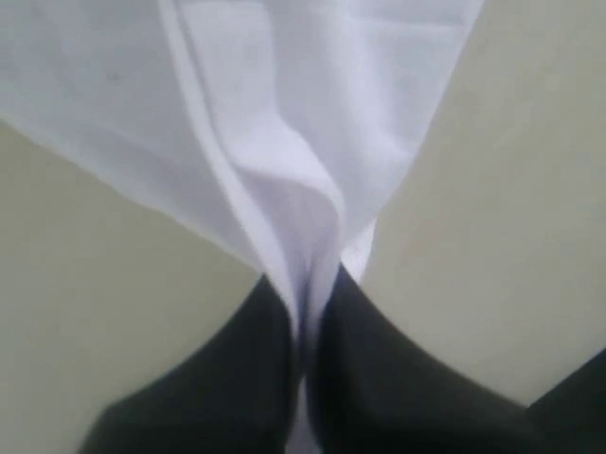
the surface at (49, 181) z distance from camera (meters): 0.145
the surface at (456, 208) depth value (meters): 0.155
camera depth of the surface at (526, 274) (meters): 0.165
depth at the surface at (329, 114) (meters): 0.144
foreground pick, the surface at (238, 292) vs the surface at (21, 76): surface at (21, 76)
camera range to the surface at (514, 157) (meters): 0.149
